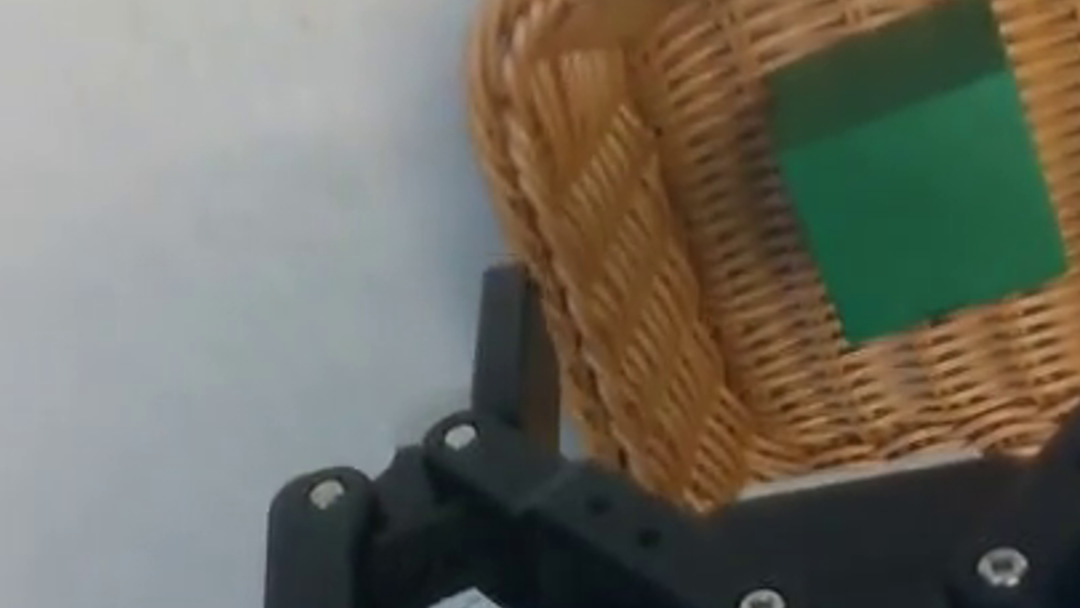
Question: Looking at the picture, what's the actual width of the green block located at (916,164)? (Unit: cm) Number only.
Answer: 4.9

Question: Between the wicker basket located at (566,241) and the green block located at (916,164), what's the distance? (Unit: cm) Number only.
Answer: 7.6

